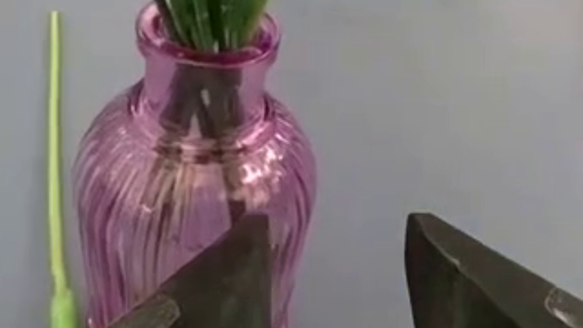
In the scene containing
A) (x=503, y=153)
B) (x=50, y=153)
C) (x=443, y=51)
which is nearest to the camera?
(x=50, y=153)

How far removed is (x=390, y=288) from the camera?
0.798 feet

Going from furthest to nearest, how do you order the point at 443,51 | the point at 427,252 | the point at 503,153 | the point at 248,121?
the point at 443,51 > the point at 503,153 > the point at 248,121 > the point at 427,252

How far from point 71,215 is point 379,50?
8.54 inches

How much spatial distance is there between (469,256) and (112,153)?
8.4 cm

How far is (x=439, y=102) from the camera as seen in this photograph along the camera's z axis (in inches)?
13.42

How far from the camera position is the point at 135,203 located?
0.133 metres

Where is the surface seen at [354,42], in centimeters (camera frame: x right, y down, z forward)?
(4.0, -7.7, 37.5)

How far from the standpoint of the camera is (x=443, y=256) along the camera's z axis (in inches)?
3.40

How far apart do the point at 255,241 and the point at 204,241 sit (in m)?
0.045

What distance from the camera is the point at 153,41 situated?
0.121 metres

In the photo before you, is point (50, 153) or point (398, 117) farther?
point (398, 117)

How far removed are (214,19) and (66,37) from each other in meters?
0.244

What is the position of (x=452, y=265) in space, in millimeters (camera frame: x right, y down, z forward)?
(23, 14, 83)

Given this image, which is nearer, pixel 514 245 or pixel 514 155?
pixel 514 245

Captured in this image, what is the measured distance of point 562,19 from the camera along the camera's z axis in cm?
44.6

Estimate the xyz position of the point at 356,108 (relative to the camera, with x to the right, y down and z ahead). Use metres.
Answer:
(0.036, -0.031, 0.325)

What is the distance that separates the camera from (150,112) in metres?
0.132

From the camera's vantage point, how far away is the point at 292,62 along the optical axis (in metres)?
0.346

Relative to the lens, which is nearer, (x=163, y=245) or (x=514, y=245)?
(x=163, y=245)

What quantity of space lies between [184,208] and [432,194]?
179 mm

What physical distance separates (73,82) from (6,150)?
0.056m

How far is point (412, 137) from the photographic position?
1.032 ft
